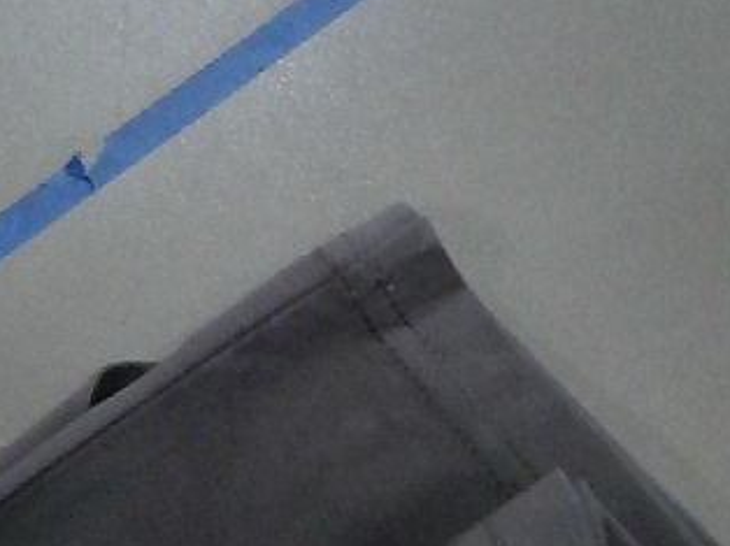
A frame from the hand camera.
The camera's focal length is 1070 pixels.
the surface at (10,8) / the surface at (177,94) distance - 5.2 cm
depth at the surface at (10,8) - 25.8 cm
measured depth of the surface at (177,94) - 24.6 cm
viewer distance to the surface at (398,19) - 25.1 cm
